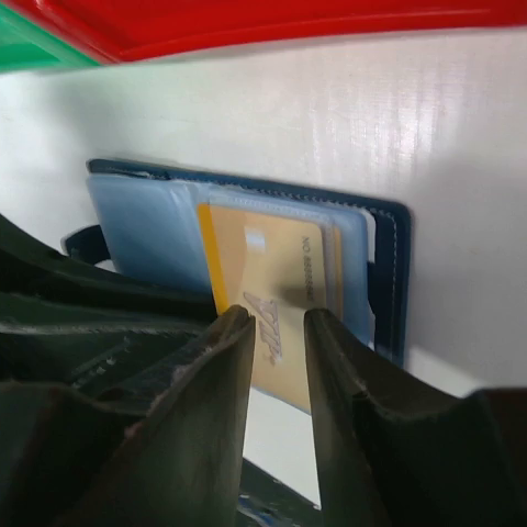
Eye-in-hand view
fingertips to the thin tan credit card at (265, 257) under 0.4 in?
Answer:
no
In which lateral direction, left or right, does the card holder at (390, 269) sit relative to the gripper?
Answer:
right
